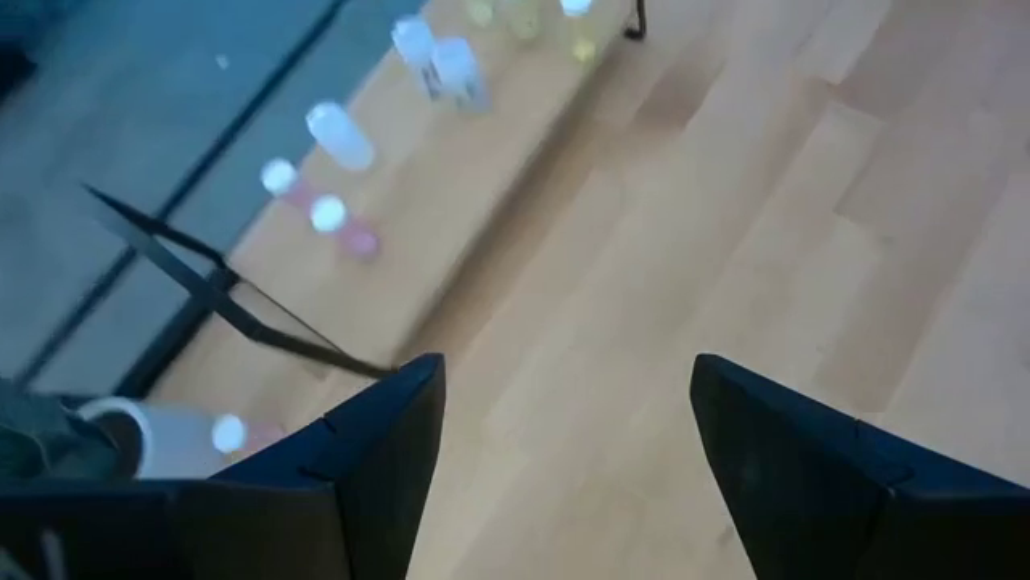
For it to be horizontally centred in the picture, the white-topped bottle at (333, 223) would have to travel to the right.
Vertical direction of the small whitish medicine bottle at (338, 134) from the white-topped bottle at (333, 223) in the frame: up
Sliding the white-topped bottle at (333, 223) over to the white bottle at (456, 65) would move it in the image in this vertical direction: up.
